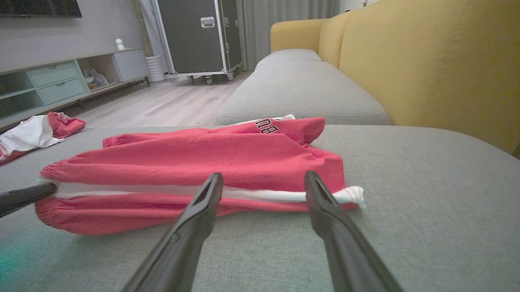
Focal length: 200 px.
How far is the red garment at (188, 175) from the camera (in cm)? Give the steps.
Physical size ≈ 29.2 cm
Edges: (57, 189), (342, 160)
Size in pixels = sqrt((342 - 57)^2 + (189 - 160)^2) = 286 px
Depth = focal length * physical size / size in pixels = 200 * 29.2 / 286 = 20.4 cm
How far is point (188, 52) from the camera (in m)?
2.45
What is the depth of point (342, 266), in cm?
6.2
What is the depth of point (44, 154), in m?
0.38
